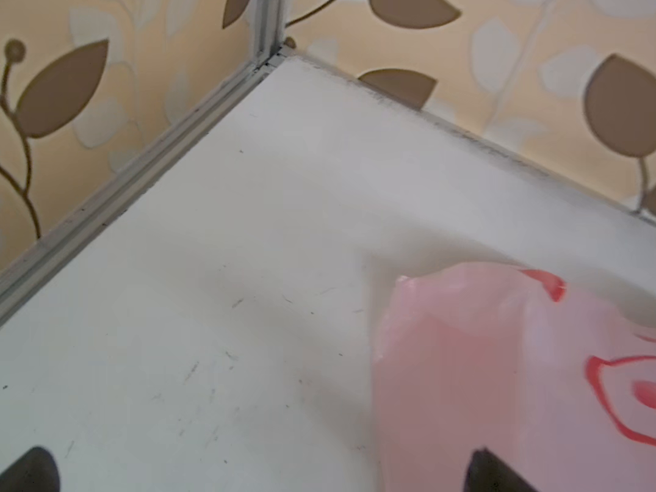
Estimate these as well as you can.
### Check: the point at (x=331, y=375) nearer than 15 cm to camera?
no

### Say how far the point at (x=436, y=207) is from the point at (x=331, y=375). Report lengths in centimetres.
Looks like 22.0 cm.

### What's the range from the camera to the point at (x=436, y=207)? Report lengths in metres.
Looks like 0.468 m.

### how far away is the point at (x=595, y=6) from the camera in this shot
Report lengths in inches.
The depth is 17.2 in.

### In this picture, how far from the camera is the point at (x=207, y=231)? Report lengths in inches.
It's about 15.2 in away.

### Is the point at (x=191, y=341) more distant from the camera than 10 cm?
yes

